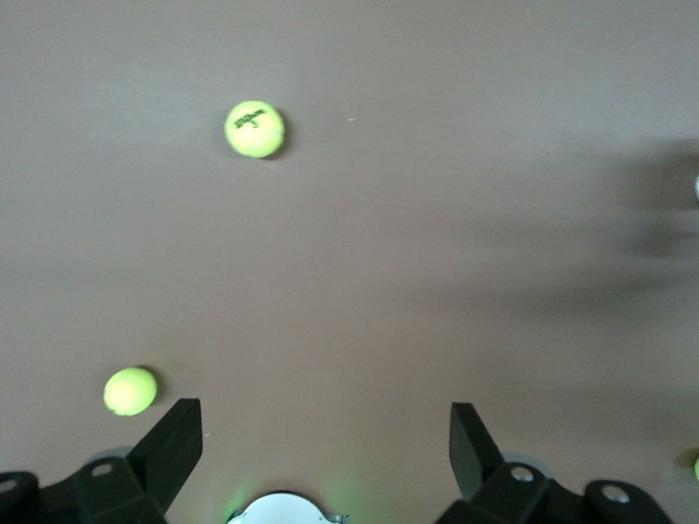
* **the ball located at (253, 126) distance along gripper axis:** 36.0 centimetres.
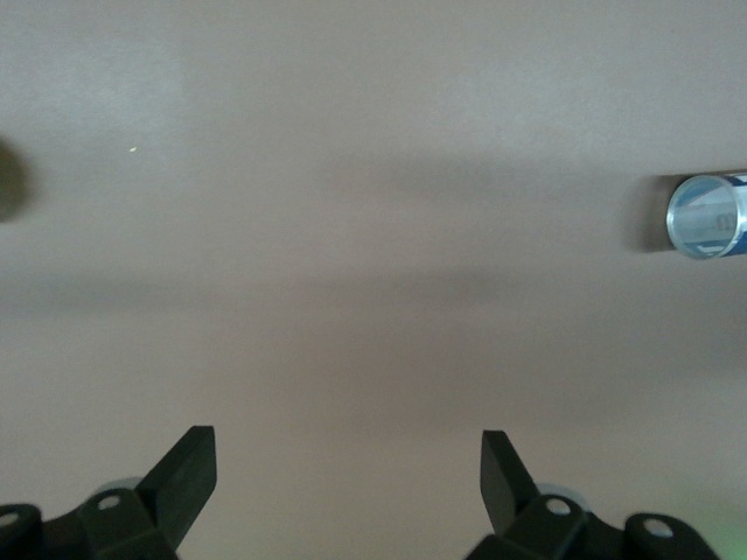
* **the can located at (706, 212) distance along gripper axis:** 27.7 centimetres.
